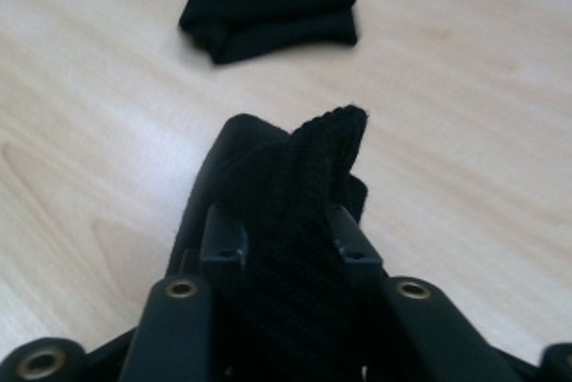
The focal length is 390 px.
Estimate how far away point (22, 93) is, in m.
0.186
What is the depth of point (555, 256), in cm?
15.9
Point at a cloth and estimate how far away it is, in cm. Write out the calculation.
Position in the image: (240, 29)
Edge pixels: (187, 31), (356, 31)
Size in the image = 356 - 187 = 169 px
Actual size ~ 9.4 cm
Distance from the camera = focal length * actual size / size in the image = 390 * 9.4 / 169 = 21.7 cm
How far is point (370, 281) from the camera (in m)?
0.077
